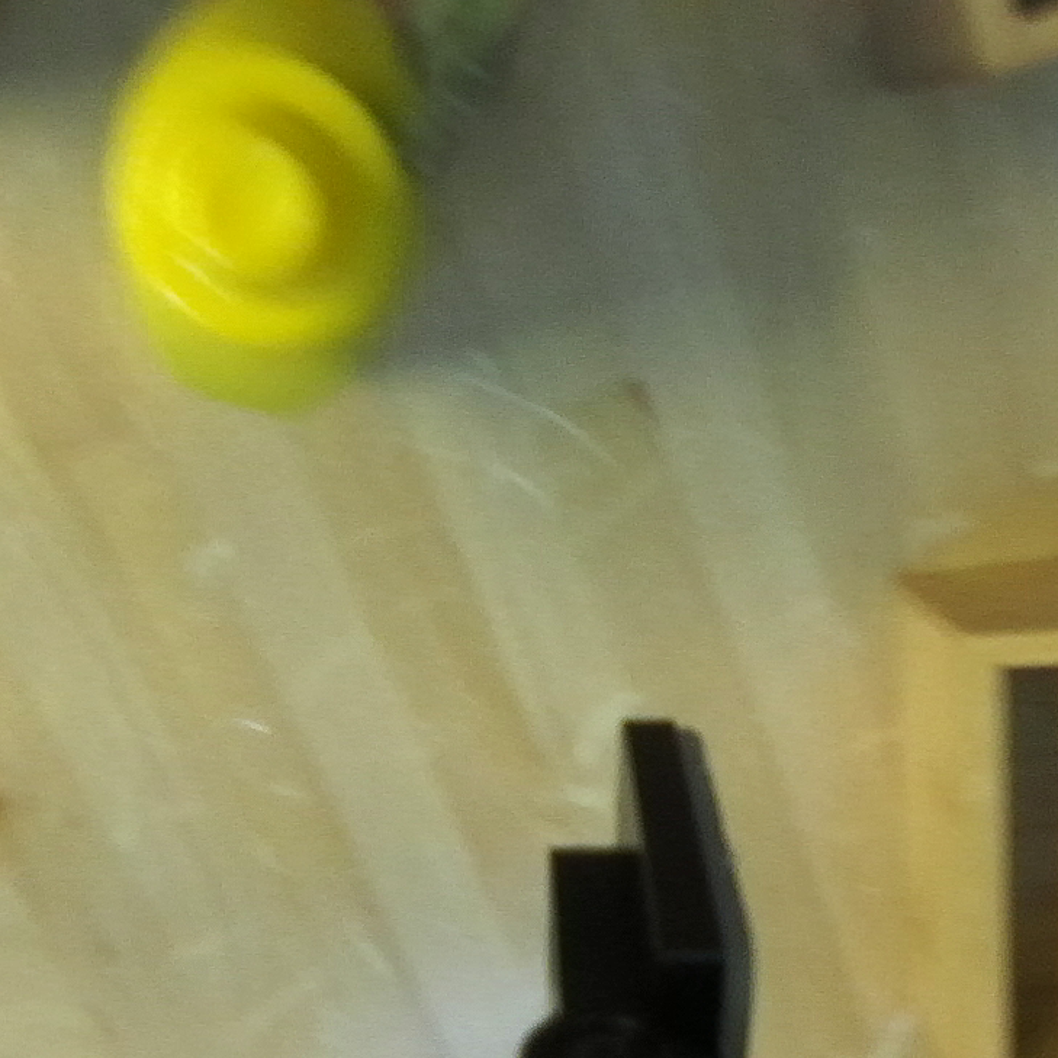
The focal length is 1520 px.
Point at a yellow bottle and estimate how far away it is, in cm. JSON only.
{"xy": [264, 115], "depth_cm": 21.1}
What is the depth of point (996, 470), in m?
0.38
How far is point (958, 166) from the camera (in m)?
0.35
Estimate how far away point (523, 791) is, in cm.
40.1
